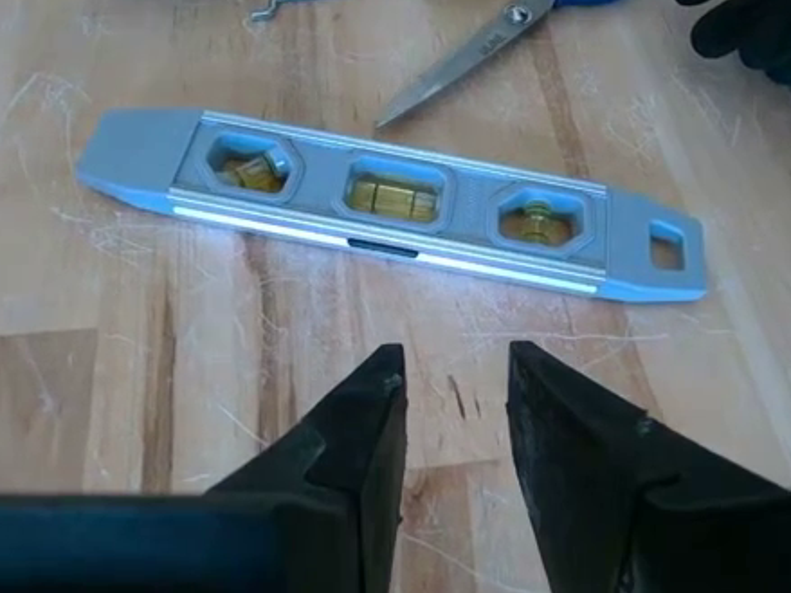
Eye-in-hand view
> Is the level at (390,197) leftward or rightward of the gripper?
left
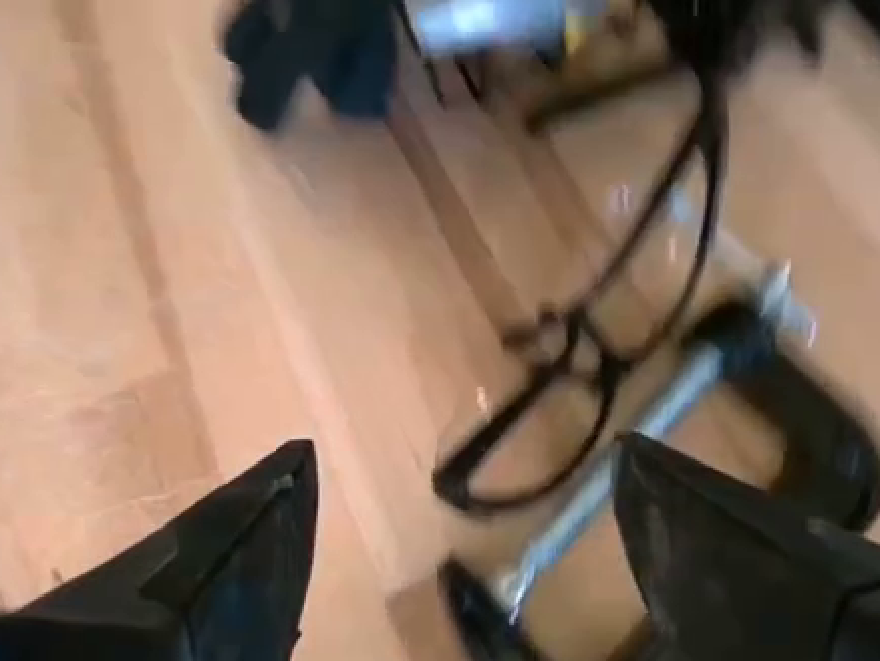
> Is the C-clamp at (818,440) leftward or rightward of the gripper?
right
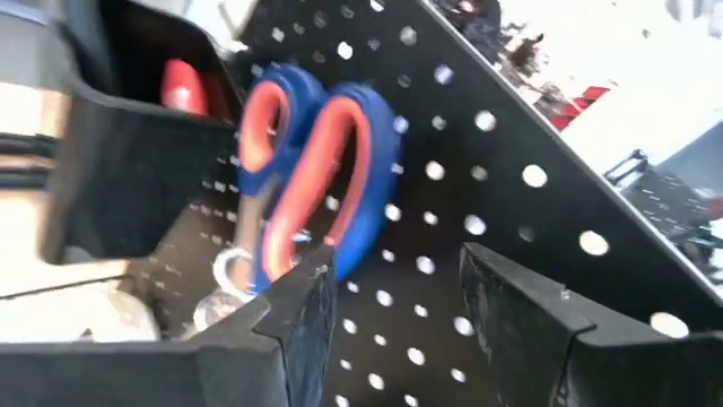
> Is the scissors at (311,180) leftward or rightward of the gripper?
left
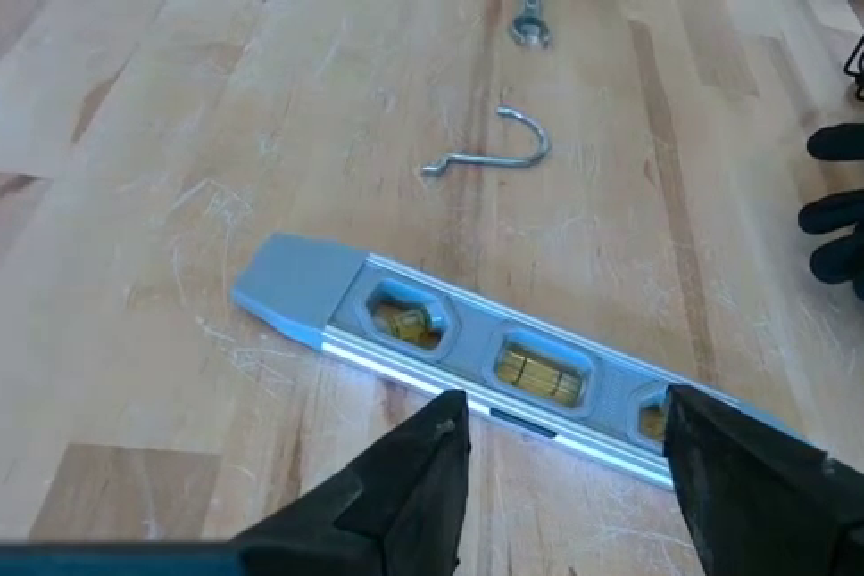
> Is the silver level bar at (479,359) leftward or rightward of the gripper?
left
